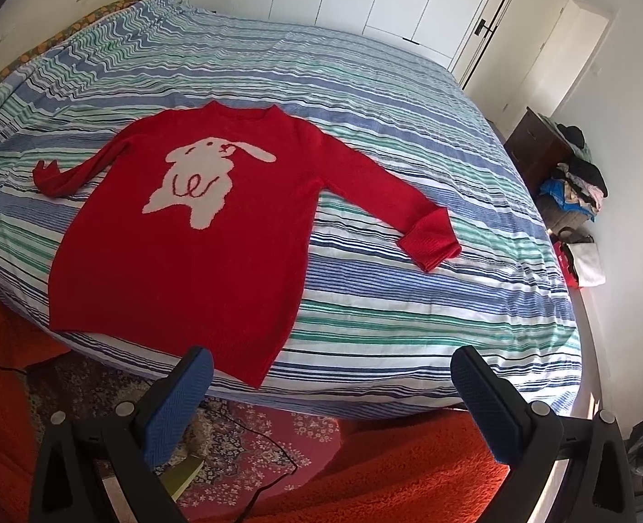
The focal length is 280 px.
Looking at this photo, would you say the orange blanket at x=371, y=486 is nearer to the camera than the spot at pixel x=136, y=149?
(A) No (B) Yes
(B)
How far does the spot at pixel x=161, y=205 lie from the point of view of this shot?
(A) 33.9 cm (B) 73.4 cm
(A)
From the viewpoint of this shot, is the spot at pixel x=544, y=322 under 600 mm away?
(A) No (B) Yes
(B)
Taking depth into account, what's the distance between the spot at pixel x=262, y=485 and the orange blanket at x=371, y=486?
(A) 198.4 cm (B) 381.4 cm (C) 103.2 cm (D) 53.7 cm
(D)
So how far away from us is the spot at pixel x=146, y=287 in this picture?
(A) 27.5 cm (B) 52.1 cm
(A)
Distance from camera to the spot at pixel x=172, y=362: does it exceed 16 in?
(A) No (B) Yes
(A)
